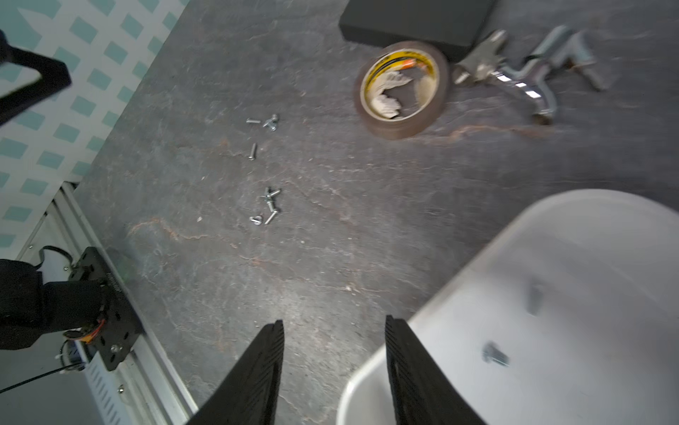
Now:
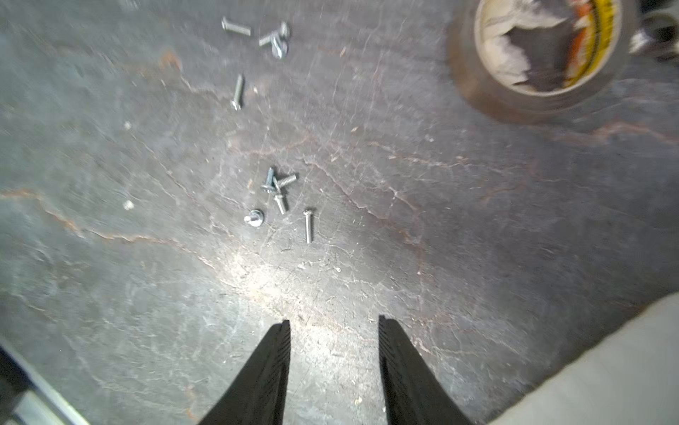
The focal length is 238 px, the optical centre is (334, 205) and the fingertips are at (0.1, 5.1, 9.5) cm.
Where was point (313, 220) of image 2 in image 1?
[289, 213]
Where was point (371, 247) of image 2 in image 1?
[321, 225]
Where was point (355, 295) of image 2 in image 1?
[312, 257]
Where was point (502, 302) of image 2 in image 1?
[404, 252]
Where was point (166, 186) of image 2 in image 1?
[217, 206]
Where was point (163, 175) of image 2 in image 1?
[216, 200]
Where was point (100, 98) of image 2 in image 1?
[192, 167]
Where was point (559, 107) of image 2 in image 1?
[422, 123]
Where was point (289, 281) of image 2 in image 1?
[275, 252]
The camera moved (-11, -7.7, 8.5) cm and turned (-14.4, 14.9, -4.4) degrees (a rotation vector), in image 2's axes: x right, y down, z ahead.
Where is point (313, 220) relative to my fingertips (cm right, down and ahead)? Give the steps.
Same point in image 1: (289, 213)
Lens distortion: small
Without the rotation = (289, 213) rotated by (14.4, -14.9, 4.4) degrees = (219, 143)
Shift in x = 219 - 313 = -94 px
Pixels from centre = 219 - 334 = -115 px
Depth = (focal length · move right - pixels from centre · move ahead) / shift = (238 · (-11) - (-115) · 8.5) / (-94) = (-2618 - (-977.5)) / (-94) = -1640.5 / (-94) = 17.5 cm
Right of the camera = (x - centre x) · depth / focal length = (313 - 334) · 17.5 / 238 = -1.5 cm
Down from the camera = (y - centre y) · depth / focal length = (220 - 205) · 17.5 / 238 = 1.1 cm
Offset = (right, down, depth) - fingertips = (-1.5, 1.1, 17.5) - (0.1, 5.1, 9.5) = (-1.6, -4.0, 8.0) cm
Would the fingertips close on that exact spot? no
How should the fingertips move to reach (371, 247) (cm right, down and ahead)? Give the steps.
Same point in image 1: (321, 225)
Lens distortion: small
Without the rotation = (321, 225) rotated by (14.4, -14.9, 4.4) degrees = (257, 160)
Shift in x = 257 - 371 = -114 px
Pixels from centre = 257 - 334 = -77 px
Depth = (focal length · move right - pixels from centre · move ahead) / shift = (238 · (-11) - (-77) · 8.5) / (-114) = (-2618 - (-654.5)) / (-114) = -1963.5 / (-114) = 17.2 cm
Right of the camera ≈ 2.7 cm
Down from the camera ≈ 2.8 cm
Offset = (right, down, depth) - fingertips = (2.7, 2.8, 17.2) - (0.1, 5.1, 9.5) = (2.6, -2.3, 7.7) cm
Would the fingertips close on that exact spot? no
